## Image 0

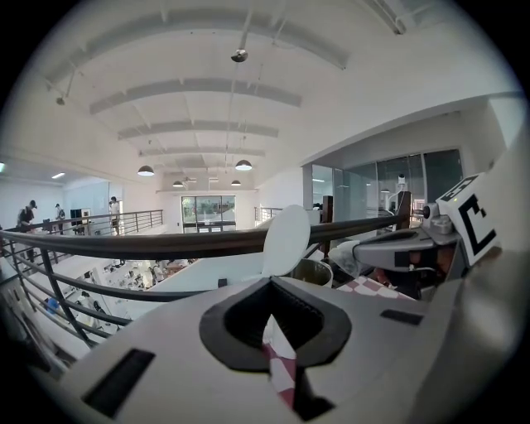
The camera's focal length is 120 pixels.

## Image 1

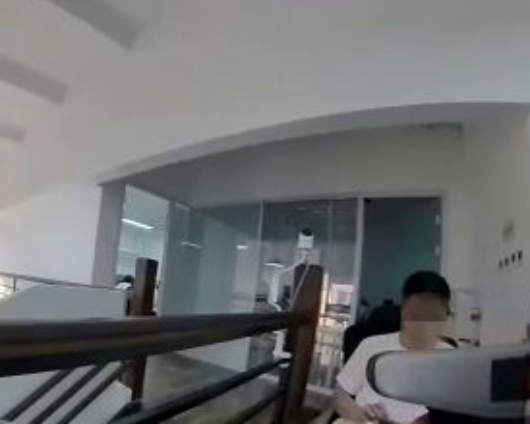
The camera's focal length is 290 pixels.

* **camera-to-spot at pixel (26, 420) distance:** 1.1 m
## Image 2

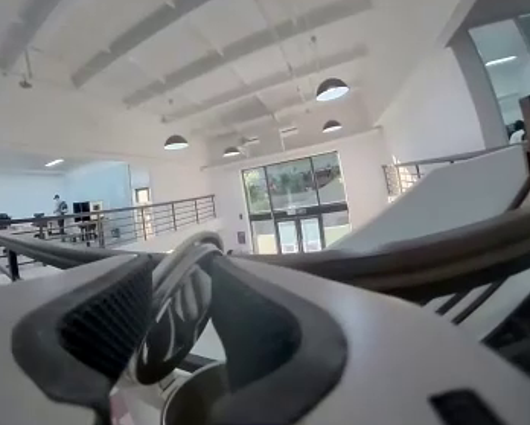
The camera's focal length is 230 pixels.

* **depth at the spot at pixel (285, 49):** 3.7 m
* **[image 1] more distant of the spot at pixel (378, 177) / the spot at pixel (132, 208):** the spot at pixel (132, 208)
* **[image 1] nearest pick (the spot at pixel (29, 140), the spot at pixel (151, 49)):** the spot at pixel (151, 49)
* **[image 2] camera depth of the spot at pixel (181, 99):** 4.8 m
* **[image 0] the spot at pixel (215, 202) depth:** 5.6 m
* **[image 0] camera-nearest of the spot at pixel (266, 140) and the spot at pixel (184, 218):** the spot at pixel (266, 140)
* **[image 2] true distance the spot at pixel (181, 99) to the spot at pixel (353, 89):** 4.5 m
